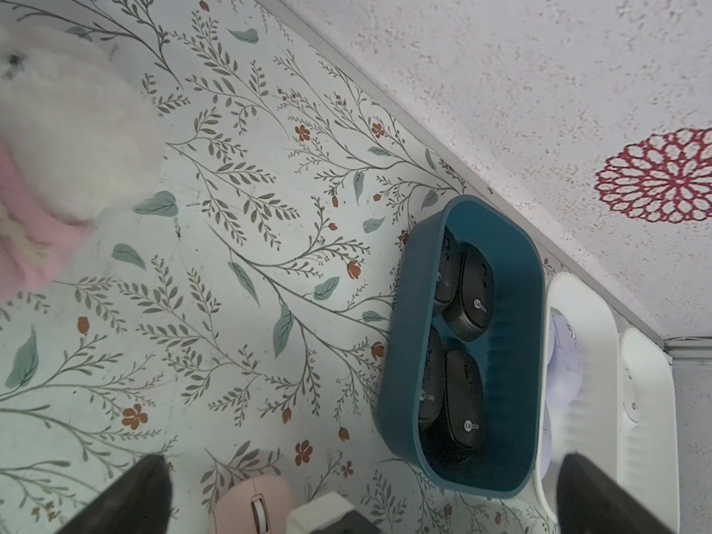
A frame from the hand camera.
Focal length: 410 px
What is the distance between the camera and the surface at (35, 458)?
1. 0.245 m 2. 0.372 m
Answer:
1
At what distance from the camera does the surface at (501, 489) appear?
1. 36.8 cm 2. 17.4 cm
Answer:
1
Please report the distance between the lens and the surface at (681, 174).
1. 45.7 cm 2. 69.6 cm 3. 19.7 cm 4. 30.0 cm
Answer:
1
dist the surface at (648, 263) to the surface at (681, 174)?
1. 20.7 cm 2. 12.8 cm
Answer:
1
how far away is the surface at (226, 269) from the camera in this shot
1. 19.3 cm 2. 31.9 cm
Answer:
2
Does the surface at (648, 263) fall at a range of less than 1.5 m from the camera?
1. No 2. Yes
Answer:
2
